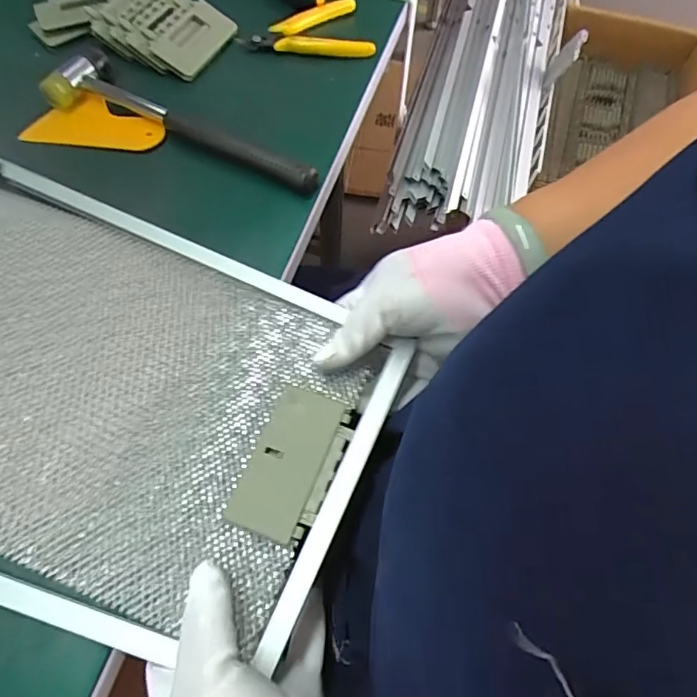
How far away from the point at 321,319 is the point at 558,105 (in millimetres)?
768

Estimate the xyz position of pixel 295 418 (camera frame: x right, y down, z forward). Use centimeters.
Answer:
(-3.2, 4.2, 30.4)

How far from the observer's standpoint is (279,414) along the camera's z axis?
12.02 inches

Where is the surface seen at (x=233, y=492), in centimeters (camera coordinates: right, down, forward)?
(-6.4, 8.1, 28.4)

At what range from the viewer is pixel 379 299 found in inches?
11.57

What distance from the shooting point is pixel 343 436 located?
296 mm

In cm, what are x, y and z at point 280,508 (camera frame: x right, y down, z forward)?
(-3.7, 8.7, 27.6)

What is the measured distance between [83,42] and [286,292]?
1.087 ft

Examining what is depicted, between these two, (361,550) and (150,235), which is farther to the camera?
(150,235)

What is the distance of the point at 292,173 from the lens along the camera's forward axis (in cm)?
38.3

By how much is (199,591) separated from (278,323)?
16.2 cm

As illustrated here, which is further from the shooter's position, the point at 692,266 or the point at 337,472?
the point at 337,472

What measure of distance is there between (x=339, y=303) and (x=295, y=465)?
112 mm

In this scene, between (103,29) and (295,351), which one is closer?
(295,351)

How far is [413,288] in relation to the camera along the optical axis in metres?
0.291

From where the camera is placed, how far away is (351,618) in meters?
0.281

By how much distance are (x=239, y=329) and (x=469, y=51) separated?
2.011 ft

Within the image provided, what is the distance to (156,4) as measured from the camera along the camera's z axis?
1.507 ft

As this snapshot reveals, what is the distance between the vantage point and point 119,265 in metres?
0.350

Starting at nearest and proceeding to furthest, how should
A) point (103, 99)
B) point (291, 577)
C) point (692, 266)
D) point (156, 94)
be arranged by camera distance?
point (692, 266) < point (291, 577) < point (103, 99) < point (156, 94)

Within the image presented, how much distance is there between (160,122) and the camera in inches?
16.13

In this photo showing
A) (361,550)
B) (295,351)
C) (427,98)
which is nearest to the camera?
(361,550)

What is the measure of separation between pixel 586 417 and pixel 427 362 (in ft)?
0.580
